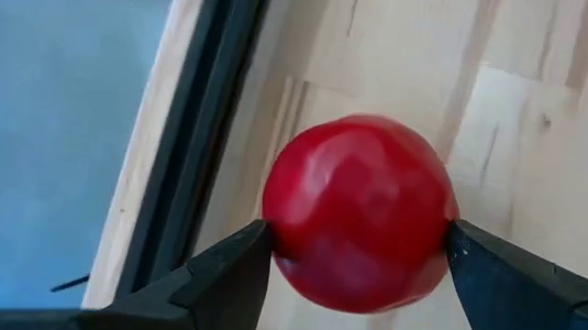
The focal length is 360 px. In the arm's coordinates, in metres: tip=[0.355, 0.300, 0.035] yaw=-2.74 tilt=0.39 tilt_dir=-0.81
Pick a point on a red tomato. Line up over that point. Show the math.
Red tomato: pixel (358, 201)
Spot straight below the gripper: (363, 238)
Gap right in the picture ≈ -0.001 m
Gap up in the picture ≈ 0.012 m
Picture right, in the arm's axes = (cos(yaw), sin(yaw)) = (cos(-2.74), sin(-2.74)) = (-0.920, -0.391)
Picture up, in the arm's axes = (-sin(yaw), cos(yaw)) = (0.391, -0.920)
Move = gap right × picture right + gap up × picture up = -0.001 × (-0.920, -0.391) + 0.012 × (0.391, -0.920) = (0.006, -0.011) m
Goal = tip + move = (0.355, 0.300) + (0.006, -0.011) = (0.361, 0.289) m
Length of the move = √(0.006² + (-0.011)²) = 0.013 m
Lined up to begin with (within 0.02 m)? 0.013 < 0.02, so yes
